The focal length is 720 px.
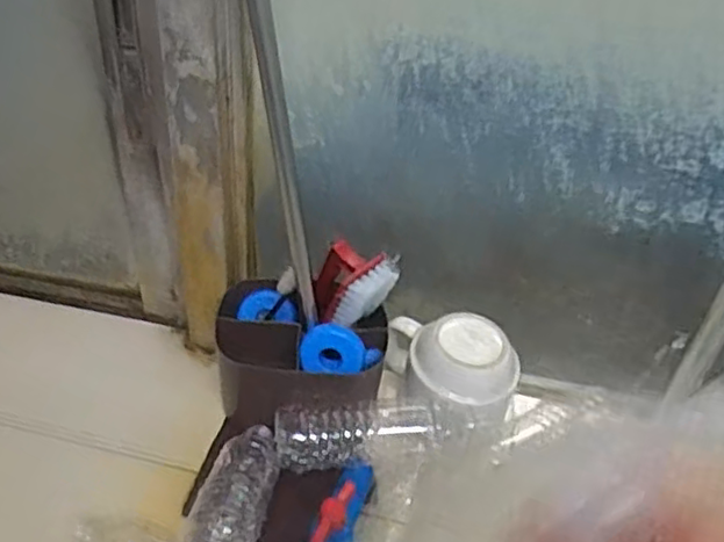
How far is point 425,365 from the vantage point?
0.68 meters

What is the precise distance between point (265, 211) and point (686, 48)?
1.151 ft

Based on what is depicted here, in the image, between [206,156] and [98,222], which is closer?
[206,156]

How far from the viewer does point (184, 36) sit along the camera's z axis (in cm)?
51.5

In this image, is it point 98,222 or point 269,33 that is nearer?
point 269,33

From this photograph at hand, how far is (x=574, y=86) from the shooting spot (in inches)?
21.92

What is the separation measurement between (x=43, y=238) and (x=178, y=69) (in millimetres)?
329

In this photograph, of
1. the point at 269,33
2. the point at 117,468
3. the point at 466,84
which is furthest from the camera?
the point at 117,468

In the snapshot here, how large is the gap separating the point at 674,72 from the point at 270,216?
0.34 meters

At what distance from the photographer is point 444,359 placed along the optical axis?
2.207 ft

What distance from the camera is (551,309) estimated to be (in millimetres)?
712

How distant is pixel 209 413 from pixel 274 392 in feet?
0.28

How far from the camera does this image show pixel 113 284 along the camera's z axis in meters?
0.78

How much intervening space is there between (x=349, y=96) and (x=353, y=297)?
0.17 m

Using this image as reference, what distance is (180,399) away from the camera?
743 mm

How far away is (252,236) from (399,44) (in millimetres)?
236

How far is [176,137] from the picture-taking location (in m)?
0.58

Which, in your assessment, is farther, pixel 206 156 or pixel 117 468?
pixel 117 468

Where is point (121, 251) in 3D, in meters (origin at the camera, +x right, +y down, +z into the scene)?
(-0.257, -0.021, 0.740)

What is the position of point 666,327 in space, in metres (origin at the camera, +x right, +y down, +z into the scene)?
(0.255, 0.047, 0.697)

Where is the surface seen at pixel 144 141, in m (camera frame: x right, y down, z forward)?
(-0.196, -0.118, 0.624)

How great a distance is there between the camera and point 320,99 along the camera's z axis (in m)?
0.58

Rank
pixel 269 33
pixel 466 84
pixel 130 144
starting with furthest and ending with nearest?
pixel 130 144, pixel 466 84, pixel 269 33
